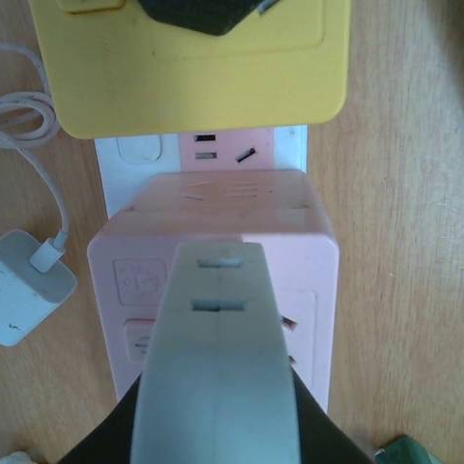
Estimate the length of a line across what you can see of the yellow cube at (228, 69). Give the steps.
Real size ≈ 5.7 cm
Edge pixels: (46, 69), (347, 69)
Size in pixels = 347 - 46 = 301 px
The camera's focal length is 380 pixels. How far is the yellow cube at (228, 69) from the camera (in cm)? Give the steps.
Depth = focal length * real size / size in pixels = 380 * 5.7 / 301 = 7.2 cm
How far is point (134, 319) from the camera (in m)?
0.10
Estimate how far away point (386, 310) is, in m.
0.19
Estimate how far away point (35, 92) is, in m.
0.16
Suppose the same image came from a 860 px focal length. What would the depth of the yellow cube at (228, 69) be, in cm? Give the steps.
Depth = focal length * real size / size in pixels = 860 * 5.7 / 301 = 16.3 cm
